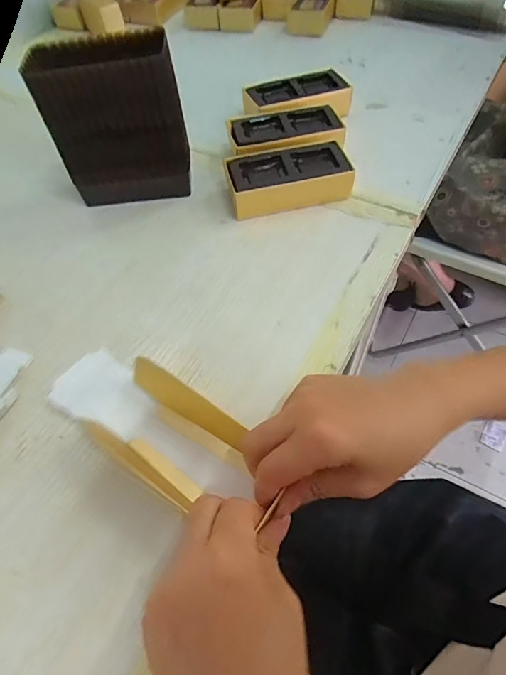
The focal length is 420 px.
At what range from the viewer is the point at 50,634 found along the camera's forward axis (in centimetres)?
22.5

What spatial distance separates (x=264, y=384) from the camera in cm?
30.7

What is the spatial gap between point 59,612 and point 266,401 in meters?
0.172

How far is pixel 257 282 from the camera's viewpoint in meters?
0.355

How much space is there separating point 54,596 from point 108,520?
0.046 meters

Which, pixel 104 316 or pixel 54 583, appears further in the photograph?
pixel 104 316

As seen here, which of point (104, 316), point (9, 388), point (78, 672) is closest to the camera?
point (78, 672)

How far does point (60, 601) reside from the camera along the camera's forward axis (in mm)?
233

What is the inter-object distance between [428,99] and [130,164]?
358mm

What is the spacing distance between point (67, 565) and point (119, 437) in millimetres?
78

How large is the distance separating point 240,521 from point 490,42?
718 mm

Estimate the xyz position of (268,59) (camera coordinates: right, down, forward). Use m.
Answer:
(0.025, -0.443, 0.663)

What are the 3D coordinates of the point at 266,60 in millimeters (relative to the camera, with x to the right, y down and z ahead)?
(22, -444, 666)

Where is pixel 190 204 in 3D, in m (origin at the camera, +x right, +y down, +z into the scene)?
(-0.063, -0.133, 0.419)

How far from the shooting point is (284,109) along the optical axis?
1.483 ft

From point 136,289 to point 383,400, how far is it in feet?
0.757

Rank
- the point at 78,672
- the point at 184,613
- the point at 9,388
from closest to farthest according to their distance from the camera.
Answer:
1. the point at 184,613
2. the point at 78,672
3. the point at 9,388

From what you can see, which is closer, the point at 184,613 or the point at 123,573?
the point at 184,613

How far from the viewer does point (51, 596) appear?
23.4 cm

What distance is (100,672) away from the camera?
0.698 feet

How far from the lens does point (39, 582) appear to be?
0.238m

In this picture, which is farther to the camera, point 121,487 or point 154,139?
point 154,139

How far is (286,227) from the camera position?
1.283 ft
